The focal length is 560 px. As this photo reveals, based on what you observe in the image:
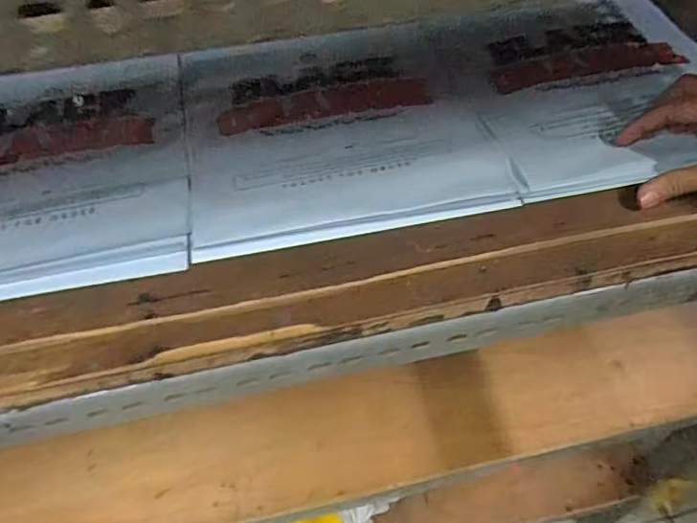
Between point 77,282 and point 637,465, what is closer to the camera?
point 77,282

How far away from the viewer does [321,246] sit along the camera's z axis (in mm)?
411

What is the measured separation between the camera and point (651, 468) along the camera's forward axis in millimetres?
1010

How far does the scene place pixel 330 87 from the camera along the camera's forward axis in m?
0.545

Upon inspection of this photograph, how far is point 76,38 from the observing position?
18.8cm

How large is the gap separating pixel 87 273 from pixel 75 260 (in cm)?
2.0

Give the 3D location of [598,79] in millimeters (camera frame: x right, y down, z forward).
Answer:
(245, -179, 550)

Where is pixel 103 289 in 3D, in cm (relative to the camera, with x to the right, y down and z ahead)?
(-17.5, 2.0, 40.1)

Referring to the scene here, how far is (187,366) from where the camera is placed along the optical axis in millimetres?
365

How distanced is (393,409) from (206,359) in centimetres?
36.2

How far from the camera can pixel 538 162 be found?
463mm

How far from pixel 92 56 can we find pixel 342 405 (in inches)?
21.51

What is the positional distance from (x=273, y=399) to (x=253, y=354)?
1.024ft

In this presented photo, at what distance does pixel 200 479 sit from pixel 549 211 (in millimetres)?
488

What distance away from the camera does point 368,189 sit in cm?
44.7

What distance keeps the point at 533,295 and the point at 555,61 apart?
305 mm

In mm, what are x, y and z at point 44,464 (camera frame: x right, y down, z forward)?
(-362, 241, 668)

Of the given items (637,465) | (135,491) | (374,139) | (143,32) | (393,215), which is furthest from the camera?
(637,465)

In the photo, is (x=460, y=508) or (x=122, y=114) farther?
(x=460, y=508)

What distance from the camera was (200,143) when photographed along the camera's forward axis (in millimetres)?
498

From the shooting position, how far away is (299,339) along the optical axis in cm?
37.4

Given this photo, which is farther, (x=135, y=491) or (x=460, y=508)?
(x=460, y=508)

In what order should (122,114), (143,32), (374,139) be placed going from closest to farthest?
(143,32)
(374,139)
(122,114)
